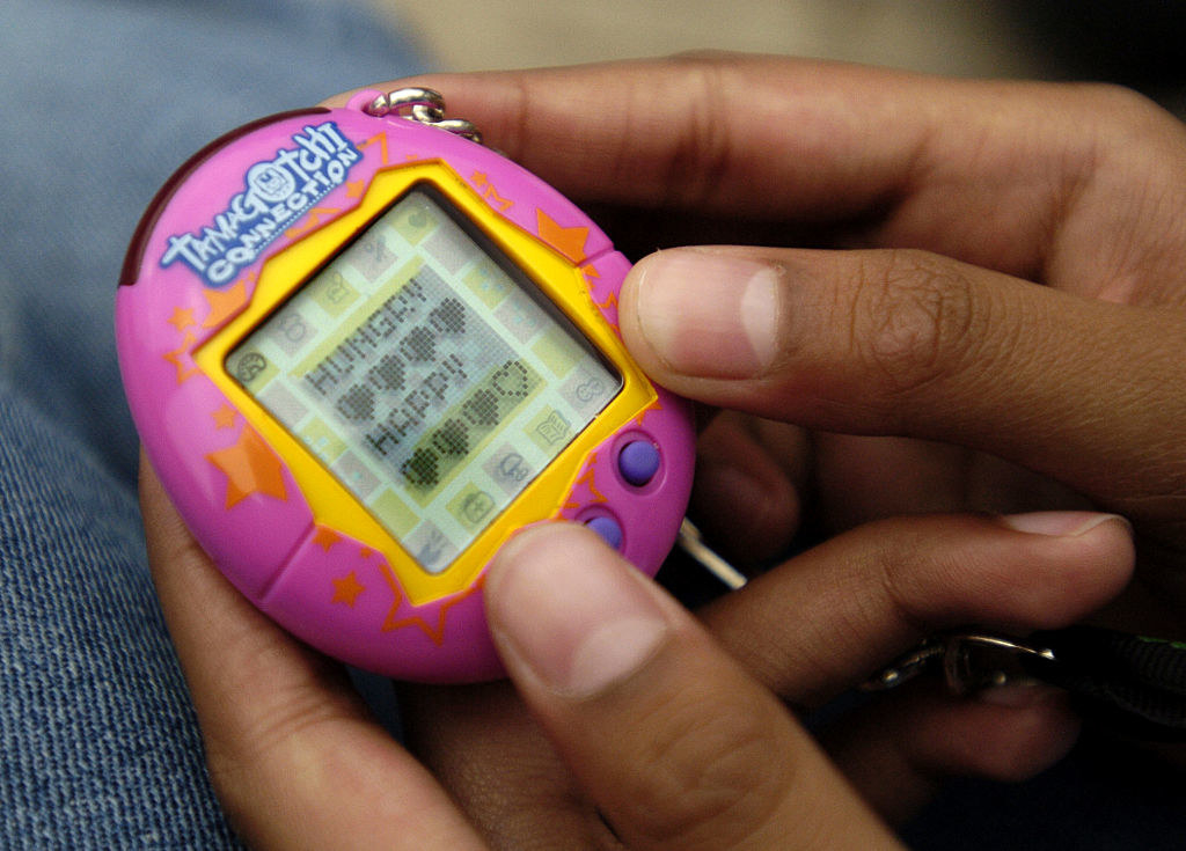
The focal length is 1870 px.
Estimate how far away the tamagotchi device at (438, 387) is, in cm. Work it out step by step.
Endpoints: (167, 178), (502, 673)
Physical span ≈ 5.9 cm
Span in the image = √((502 - 167)² + (673 - 178)²) = 598 px
Depth = focal length · physical span / span in the image = 1870 · 5.9 / 598 = 18.4 cm
